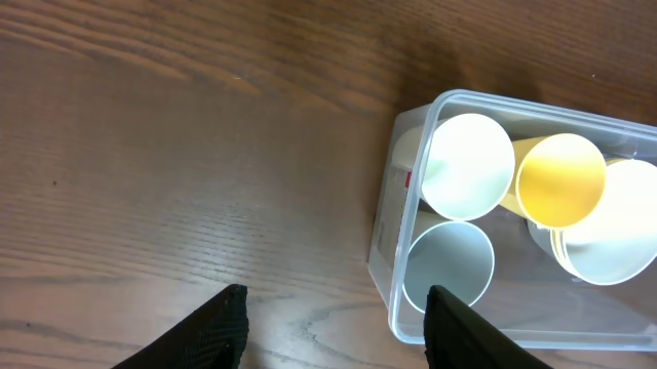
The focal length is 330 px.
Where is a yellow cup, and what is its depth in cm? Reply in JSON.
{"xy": [552, 196], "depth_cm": 28.0}
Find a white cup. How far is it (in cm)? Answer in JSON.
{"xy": [450, 261], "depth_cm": 29.4}
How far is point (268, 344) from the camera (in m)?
0.332
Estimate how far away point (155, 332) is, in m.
0.309
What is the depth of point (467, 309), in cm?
7.8
